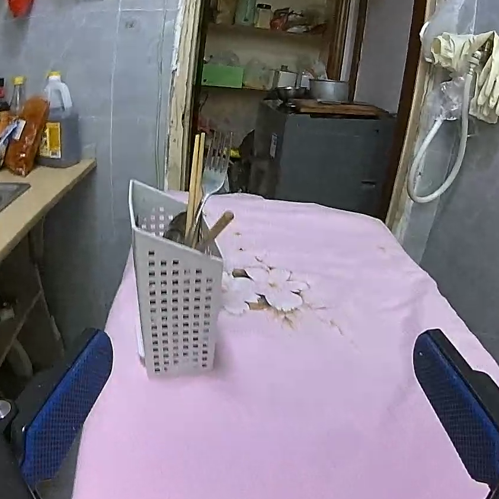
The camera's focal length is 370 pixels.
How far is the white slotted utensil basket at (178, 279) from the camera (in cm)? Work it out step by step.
Actual span ≈ 7.1 cm
Edges: (136, 279), (222, 270)
Apparent span = √((222 - 136)² + (279 - 270)²) = 86 px
Distance from the camera = focal length · actual span / apparent span = 370 · 7.1 / 86 = 30.5 cm
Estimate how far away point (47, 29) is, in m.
0.756
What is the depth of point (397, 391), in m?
0.347
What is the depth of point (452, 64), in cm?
81.2
